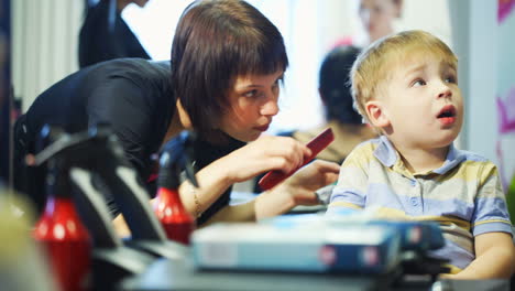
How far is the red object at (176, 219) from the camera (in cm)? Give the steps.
Endpoints: (159, 188), (188, 243)
Real size ≈ 7.4 cm
Apparent size = √((188 - 159)² + (243 - 188)²) = 62 px
Focal length ≈ 1440 px
Distance from the camera = focal length · real size / apparent size = 1440 · 7.4 / 62 = 171.9 cm
